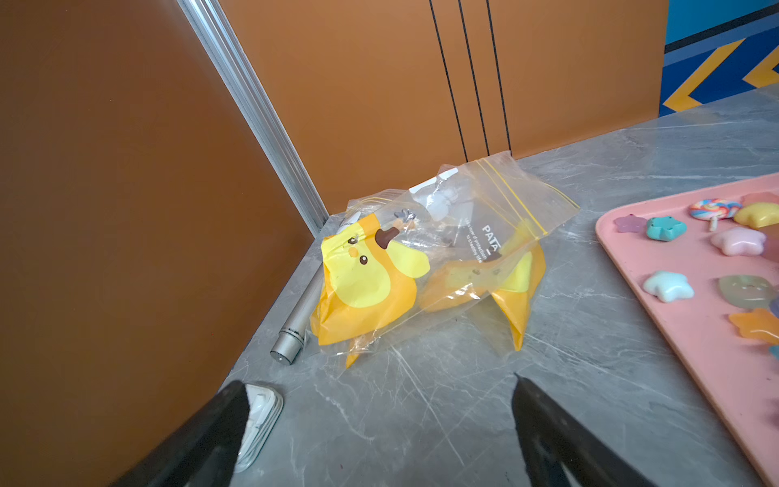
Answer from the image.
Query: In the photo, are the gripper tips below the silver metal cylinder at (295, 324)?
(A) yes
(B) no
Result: A
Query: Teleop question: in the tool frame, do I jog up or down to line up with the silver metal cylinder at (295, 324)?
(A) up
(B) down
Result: B
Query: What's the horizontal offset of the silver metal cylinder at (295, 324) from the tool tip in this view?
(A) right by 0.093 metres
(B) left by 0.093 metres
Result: B
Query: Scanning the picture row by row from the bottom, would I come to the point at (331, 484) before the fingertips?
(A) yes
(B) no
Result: A
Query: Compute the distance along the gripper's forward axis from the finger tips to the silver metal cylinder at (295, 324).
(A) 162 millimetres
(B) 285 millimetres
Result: A
